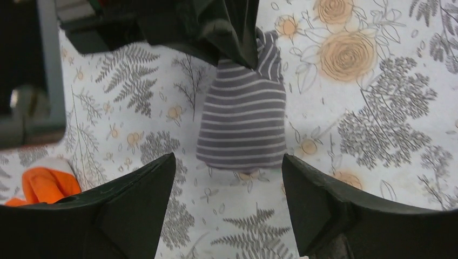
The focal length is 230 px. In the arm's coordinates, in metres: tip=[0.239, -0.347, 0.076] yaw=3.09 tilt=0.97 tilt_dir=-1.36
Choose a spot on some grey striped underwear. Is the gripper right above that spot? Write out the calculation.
Grey striped underwear: pixel (241, 140)
Where the gripper would land: (243, 157)
Gap right in the image ≈ -0.001 m
Gap up in the image ≈ 0.013 m
Image right, in the arm's axes = (cos(yaw), sin(yaw)) = (cos(3.09), sin(3.09)) = (-0.999, 0.052)
Image up, in the arm's axes = (-sin(yaw), cos(yaw)) = (-0.052, -0.999)
Move = gap right · image right + gap up · image up = -0.001 · (-0.999, 0.052) + 0.013 · (-0.052, -0.999) = (0.000, -0.013) m
New position = tip + move = (0.239, -0.347) + (0.000, -0.013) = (0.239, -0.360) m
Length of the move = √(0.000² + (-0.013)²) = 0.013 m
Lined up (within 0.02 m)? 0.013 < 0.02, so yes
